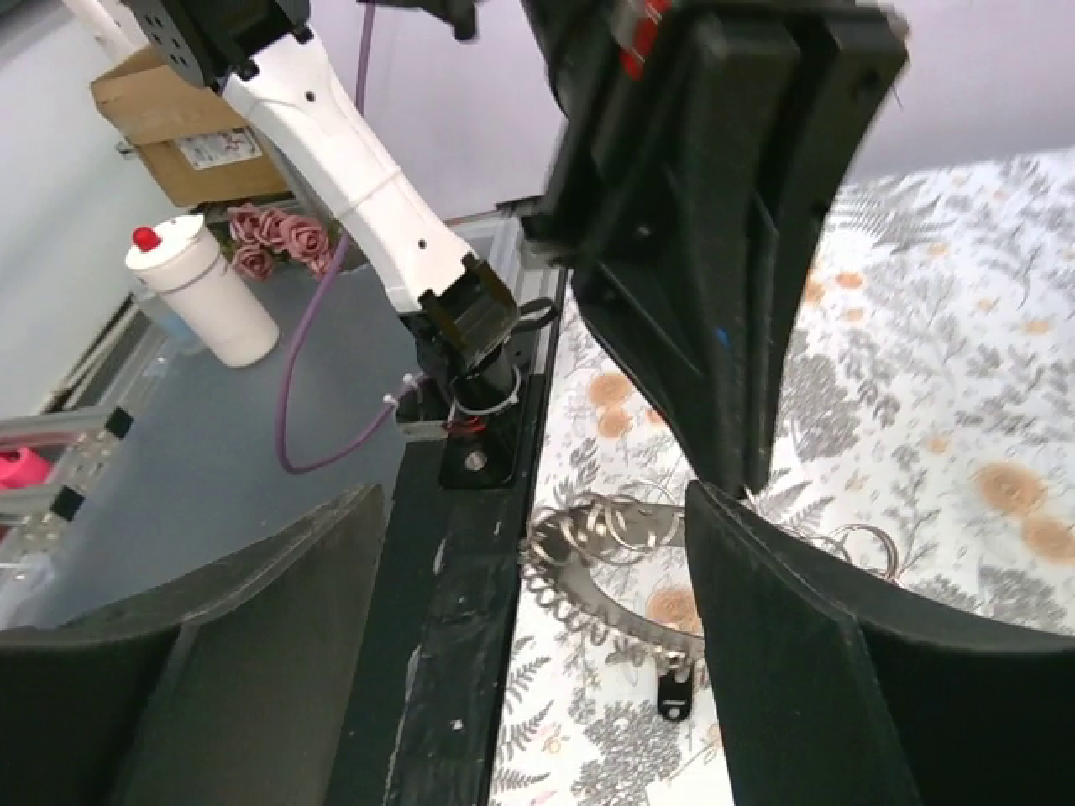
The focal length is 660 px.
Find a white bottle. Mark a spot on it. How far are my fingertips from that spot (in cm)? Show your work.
Where the fingertips would meet: pixel (531, 495), depth ≈ 14.9 cm
White bottle: pixel (177, 259), depth ≈ 65.9 cm
Ahead = object depth − fingertip depth = 65.9 − 14.9 = 51.0 cm
Right of the fingertips ≈ -36.2 cm
Down from the fingertips ≈ -17.1 cm
Distance = √(ahead² + right² + down²) = √(51.0² + (-36.2)² + (-17.1)²) = 64.8 cm
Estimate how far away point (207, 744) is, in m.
0.072
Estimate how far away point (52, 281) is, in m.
2.104
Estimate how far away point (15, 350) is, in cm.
199.2
